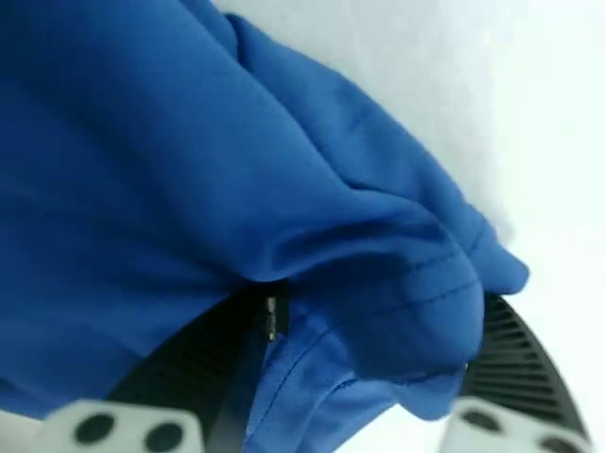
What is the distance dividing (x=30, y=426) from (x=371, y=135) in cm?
20.0

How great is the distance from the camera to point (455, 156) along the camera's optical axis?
0.10m

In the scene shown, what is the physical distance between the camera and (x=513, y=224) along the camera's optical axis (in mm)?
108

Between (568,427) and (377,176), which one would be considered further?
(377,176)

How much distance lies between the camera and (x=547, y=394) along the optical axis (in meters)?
0.08

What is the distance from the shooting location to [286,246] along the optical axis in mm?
106

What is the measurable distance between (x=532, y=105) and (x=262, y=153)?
0.194 feet

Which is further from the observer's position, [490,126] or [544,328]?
[544,328]

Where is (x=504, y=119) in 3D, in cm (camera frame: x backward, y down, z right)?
(-9.5, -2.4, 4.2)

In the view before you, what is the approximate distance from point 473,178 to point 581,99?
27 mm

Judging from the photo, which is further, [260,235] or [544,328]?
[544,328]

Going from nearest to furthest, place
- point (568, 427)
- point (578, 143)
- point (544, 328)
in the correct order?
point (568, 427)
point (578, 143)
point (544, 328)

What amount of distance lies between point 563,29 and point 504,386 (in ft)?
0.23

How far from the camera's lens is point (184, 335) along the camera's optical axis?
0.10 meters

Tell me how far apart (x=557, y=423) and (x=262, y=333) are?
0.222ft

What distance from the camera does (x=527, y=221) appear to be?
107mm

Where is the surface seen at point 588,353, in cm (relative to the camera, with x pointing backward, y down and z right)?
(-12.9, 3.8, 8.3)

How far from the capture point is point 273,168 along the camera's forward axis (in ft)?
0.31

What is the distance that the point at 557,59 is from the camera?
87 millimetres

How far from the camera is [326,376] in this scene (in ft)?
0.41

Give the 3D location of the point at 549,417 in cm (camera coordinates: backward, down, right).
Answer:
(-7.6, 3.4, 4.3)

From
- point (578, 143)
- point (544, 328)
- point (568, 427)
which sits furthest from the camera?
point (544, 328)

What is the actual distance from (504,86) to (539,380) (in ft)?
0.20
